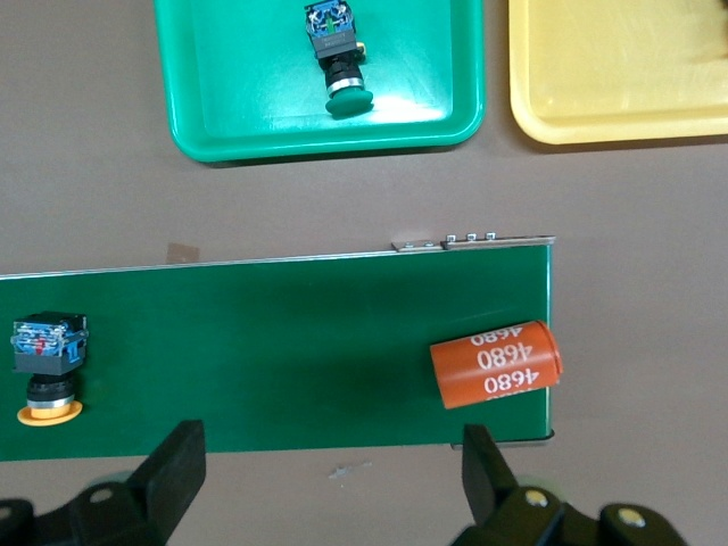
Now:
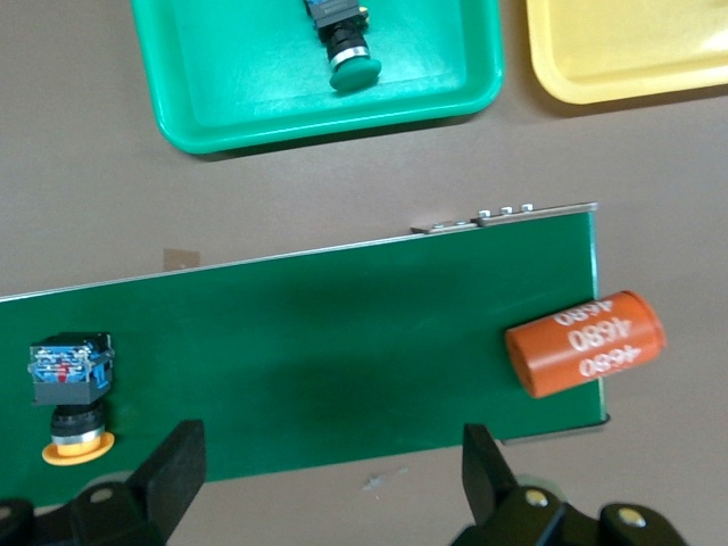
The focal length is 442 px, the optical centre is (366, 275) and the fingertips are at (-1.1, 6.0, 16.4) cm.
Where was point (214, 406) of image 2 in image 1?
[171, 388]
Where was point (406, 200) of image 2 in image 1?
[389, 217]
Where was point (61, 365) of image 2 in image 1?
[39, 340]
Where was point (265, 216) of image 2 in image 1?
[261, 221]
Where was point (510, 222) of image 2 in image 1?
[472, 248]
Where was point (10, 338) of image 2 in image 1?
[5, 312]
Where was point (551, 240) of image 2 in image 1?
[509, 267]
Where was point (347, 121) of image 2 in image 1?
[340, 142]
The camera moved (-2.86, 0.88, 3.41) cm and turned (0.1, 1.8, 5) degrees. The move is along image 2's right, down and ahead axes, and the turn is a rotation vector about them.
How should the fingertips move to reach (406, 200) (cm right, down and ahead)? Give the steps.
In image 1: (389, 217)
Lens distortion: small
Without the rotation = (389, 217) rotated by (-0.1, -1.8, -5) degrees = (370, 217)
Shift in x = 370 − 406 = -36 px
Pixels from centre = 370 − 366 = 4 px
Depth = (focal length × move right − pixels from centre × move ahead) / shift = (442 × (-2.86) − 4 × 3.41) / (-36) = (-1264.12 − 13.64) / (-36) = -1277.76 / (-36) = 35.5 cm
Right of the camera = (x − centre x) × depth / focal length = (406 − 366) × 35.5 / 442 = 3.2 cm
Down from the camera = (y − centre y) × depth / focal length = (200 − 275) × 35.5 / 442 = -6.0 cm
Offset = (right, down, depth) − fingertips = (3.2, -6.0, 35.5) − (-1.1, 6.0, 16.4) = (4.3, -12.0, 19.1) cm
Between the fingers? no
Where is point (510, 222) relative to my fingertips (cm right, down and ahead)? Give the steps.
In image 1: (472, 248)
Lens distortion: small
Without the rotation = (472, 248) rotated by (-0.1, -1.8, -5) degrees = (455, 240)
Shift in x = 455 − 510 = -55 px
Pixels from centre = 455 − 366 = 89 px
Depth = (focal length × move right − pixels from centre × move ahead) / shift = (442 × (-2.86) − 89 × 3.41) / (-55) = (-1264.12 − 303.49) / (-55) = -1567.61 / (-55) = 28.5 cm
Right of the camera = (x − centre x) × depth / focal length = (510 − 366) × 28.5 / 442 = 9.3 cm
Down from the camera = (y − centre y) × depth / focal length = (222 − 275) × 28.5 / 442 = -3.4 cm
Offset = (right, down, depth) − fingertips = (9.3, -3.4, 28.5) − (-1.1, 6.0, 16.4) = (10.4, -9.4, 12.1) cm
Between the fingers? no
